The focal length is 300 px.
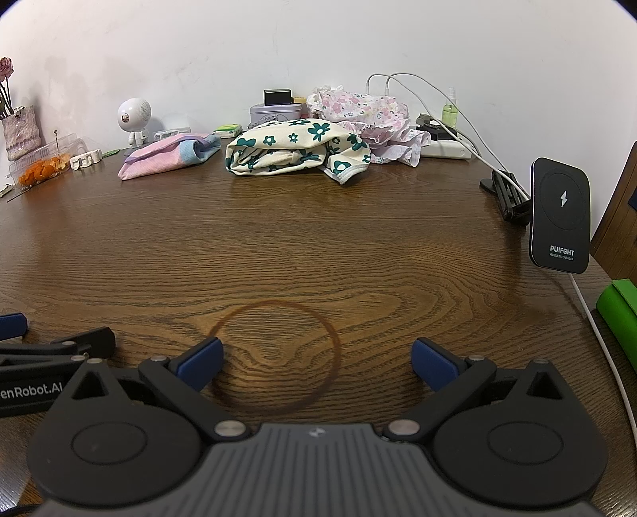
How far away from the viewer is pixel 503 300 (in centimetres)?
19.0

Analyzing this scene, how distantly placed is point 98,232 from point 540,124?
93.1cm

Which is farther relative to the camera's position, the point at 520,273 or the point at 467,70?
the point at 467,70

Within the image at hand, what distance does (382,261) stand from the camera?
226 millimetres

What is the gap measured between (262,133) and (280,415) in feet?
1.092

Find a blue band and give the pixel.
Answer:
(169, 156)

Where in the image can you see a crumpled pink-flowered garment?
(362, 107)

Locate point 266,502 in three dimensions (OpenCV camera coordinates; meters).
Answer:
(-0.008, 0.036, 0.036)

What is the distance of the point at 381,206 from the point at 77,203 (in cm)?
45.3

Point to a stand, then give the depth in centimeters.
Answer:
(561, 215), 17.5 centimeters

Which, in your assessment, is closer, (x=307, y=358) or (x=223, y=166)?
(x=307, y=358)

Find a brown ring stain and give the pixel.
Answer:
[274,357]

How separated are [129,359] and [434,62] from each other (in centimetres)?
73.1

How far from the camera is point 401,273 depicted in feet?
0.707

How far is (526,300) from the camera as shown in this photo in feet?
0.620

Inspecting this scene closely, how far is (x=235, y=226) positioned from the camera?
26.8 cm

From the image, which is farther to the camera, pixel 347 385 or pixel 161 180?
pixel 161 180

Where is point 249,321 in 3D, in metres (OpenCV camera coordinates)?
(-0.044, 0.030, 0.179)

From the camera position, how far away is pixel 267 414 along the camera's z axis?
0.131m

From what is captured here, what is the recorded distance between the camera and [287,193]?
1.067ft

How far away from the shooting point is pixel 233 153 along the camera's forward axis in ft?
1.155
